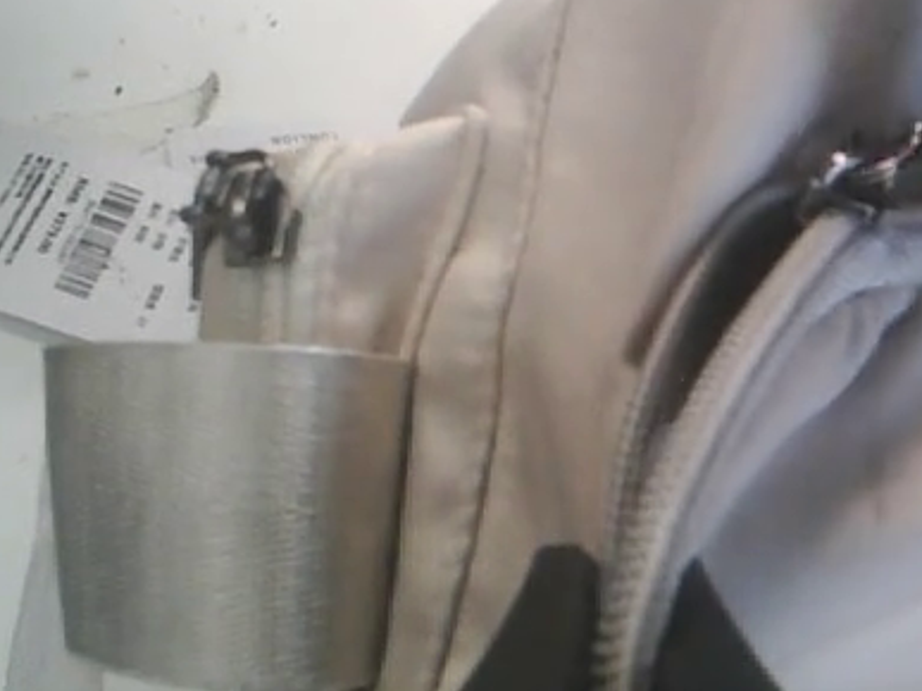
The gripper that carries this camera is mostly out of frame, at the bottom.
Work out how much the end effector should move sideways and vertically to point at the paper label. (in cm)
left 13.2 and up 0.1
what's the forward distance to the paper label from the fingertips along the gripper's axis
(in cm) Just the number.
17.3
